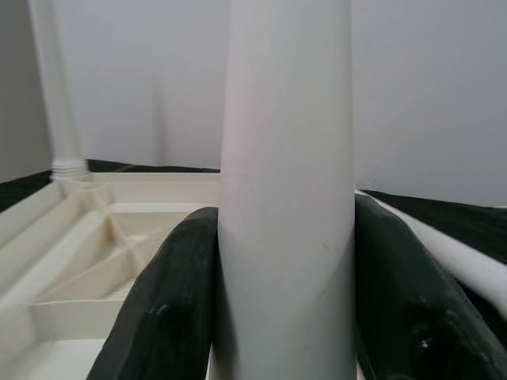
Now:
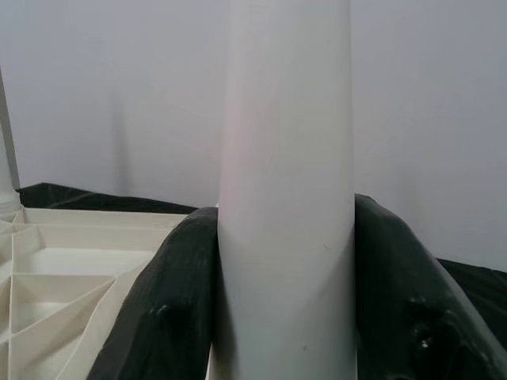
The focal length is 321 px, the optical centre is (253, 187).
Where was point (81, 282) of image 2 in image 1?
[162, 216]
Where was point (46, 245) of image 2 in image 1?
[116, 201]
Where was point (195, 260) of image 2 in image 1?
on the gripper
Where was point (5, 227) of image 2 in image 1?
[82, 185]
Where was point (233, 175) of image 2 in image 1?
moved
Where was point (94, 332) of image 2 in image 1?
hidden
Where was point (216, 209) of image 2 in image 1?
on the gripper
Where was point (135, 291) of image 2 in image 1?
on the gripper
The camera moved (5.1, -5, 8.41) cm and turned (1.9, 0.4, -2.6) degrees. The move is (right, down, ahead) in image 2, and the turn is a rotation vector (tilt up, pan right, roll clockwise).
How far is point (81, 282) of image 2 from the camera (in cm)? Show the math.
In image 1: (162, 216)
Lens distortion: small
Corrected for the turn = (162, 216) rotated by (-1.9, -0.4, 2.6) degrees = (158, 223)
Parallax in x = 158 - 81 = 77 px
Pixels from centre = 158 - 253 = -95 px
Depth = (focal length * move right - pixels from centre * move ahead) / parallax = (321 * 5.1 - (-95) * 8.41) / 77 = (1637.1 - (-798.95)) / 77 = 2436.05 / 77 = 31.6 cm
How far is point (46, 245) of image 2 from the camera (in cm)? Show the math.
In image 1: (116, 201)
Lens distortion: small
Corrected for the turn = (116, 201) rotated by (-1.9, -0.4, 2.6) degrees = (112, 205)
Parallax in x = 112 - 46 = 66 px
Pixels from centre = 112 - 253 = -141 px
Depth = (focal length * move right - pixels from centre * move ahead) / parallax = (321 * 5.1 - (-141) * 8.41) / 66 = (1637.1 - (-1185.81)) / 66 = 2822.91 / 66 = 42.8 cm
